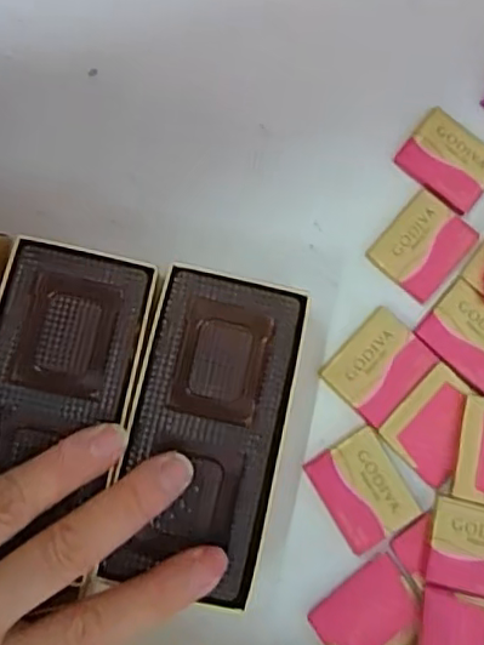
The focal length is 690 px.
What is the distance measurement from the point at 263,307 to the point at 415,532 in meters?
0.108

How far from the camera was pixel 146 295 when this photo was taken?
0.855ft

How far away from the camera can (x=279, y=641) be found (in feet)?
0.947

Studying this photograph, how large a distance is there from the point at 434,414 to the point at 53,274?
0.162 meters

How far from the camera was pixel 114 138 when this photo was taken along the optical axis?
291 millimetres

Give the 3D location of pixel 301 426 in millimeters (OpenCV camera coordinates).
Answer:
(24, 40, 294)

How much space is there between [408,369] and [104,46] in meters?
0.190

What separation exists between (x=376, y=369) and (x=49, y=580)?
5.65 inches

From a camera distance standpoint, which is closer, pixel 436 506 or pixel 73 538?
pixel 73 538

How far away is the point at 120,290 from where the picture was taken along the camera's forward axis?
26.0 centimetres

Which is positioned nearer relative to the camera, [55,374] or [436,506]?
[55,374]

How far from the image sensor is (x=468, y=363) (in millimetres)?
295

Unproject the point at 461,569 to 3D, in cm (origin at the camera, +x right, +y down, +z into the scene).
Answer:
(8.3, 9.1, 28.6)

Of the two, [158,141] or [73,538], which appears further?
[158,141]

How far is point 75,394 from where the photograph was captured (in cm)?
26.0

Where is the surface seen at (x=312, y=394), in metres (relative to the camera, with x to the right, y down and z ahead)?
(0.029, 0.028, 0.295)

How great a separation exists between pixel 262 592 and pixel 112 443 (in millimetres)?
91

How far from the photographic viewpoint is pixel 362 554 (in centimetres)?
29.2

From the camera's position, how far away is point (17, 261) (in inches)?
10.00

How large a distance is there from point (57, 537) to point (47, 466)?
0.075 ft

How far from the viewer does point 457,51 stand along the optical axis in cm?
30.6
